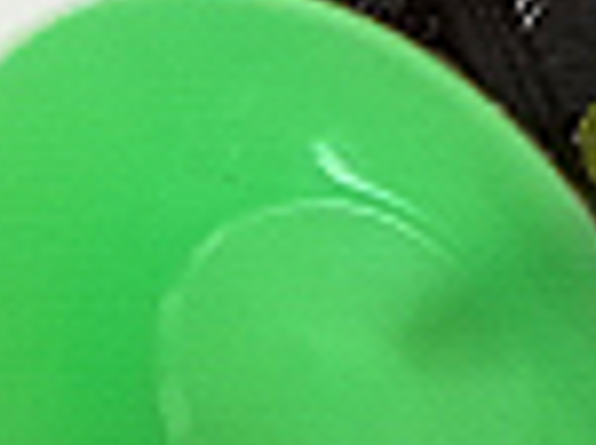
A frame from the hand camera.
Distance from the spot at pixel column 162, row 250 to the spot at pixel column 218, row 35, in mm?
62 mm

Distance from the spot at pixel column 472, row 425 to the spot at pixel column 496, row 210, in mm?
54 mm

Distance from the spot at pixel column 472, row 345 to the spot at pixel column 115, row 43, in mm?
104 mm

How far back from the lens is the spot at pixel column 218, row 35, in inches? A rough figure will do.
6 in

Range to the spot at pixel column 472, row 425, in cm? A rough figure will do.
16 cm

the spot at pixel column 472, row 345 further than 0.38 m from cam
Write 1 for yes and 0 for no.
0

